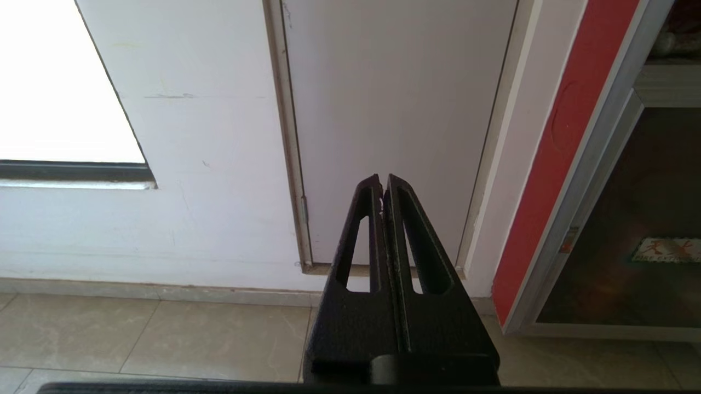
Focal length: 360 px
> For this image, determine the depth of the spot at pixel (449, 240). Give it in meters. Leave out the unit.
1.167
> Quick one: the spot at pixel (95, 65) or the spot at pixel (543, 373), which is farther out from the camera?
spot at pixel (543, 373)
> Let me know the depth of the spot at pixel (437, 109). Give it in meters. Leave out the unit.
0.895
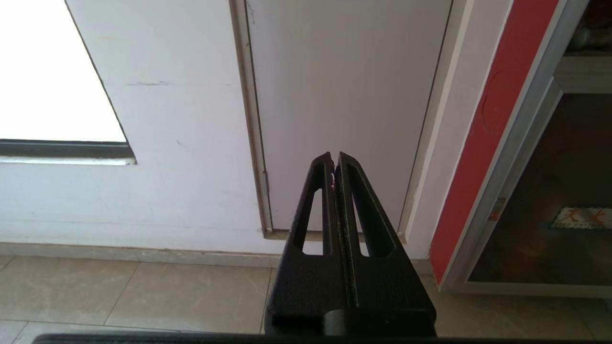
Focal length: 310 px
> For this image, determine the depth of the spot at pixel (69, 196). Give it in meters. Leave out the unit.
1.249
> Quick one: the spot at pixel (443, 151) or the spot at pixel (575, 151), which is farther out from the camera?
spot at pixel (443, 151)
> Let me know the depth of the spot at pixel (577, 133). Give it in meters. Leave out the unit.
0.681
